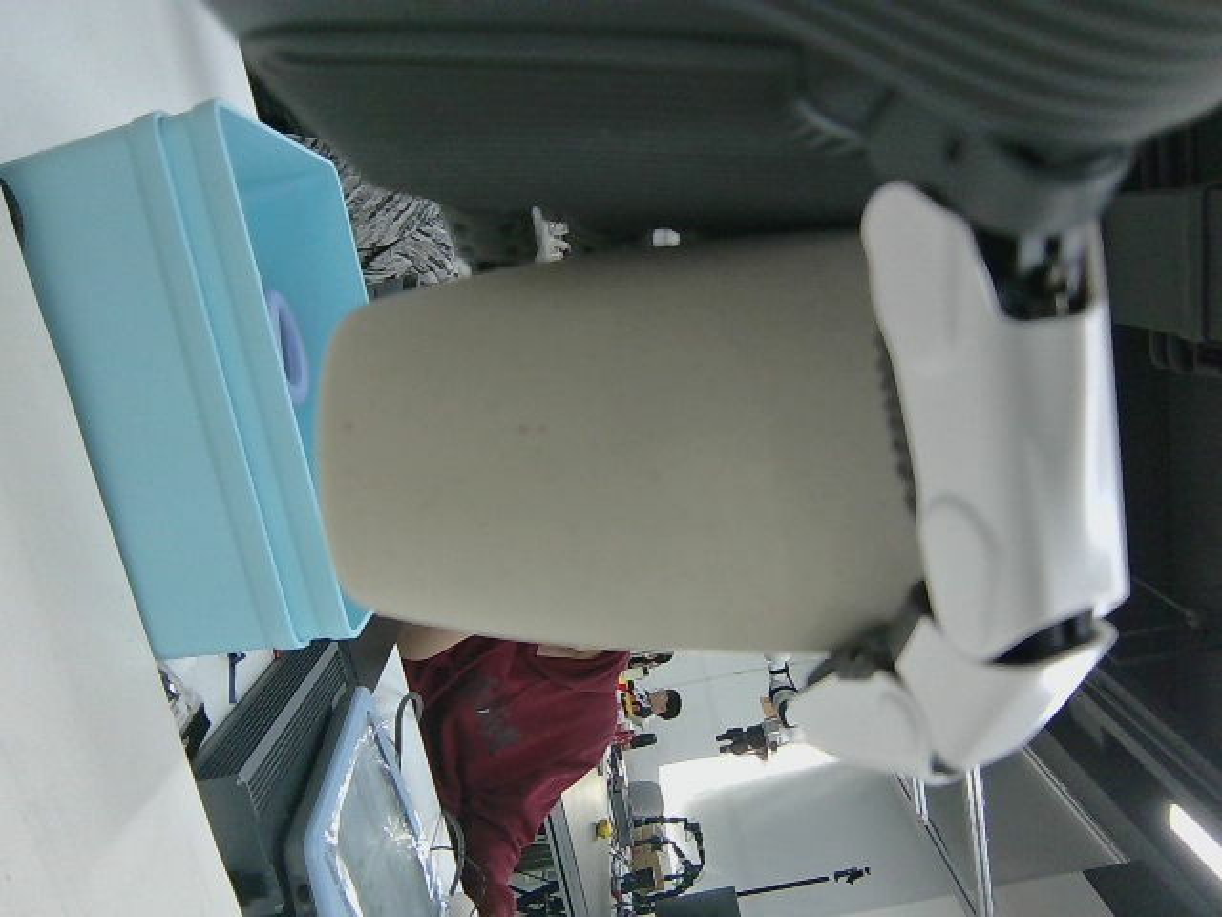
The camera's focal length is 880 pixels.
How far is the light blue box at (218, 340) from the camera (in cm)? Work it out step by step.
True size ~ 31.2 cm
Endpoints: (150, 116), (310, 640)
Apparent size = sqrt((310 - 150)**2 + (640 - 116)**2) = 548 px
Distance = focal length * true size / apparent size = 880 * 31.2 / 548 = 50.1 cm
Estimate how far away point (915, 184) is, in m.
0.08
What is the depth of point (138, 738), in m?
0.51
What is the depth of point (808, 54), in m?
0.09
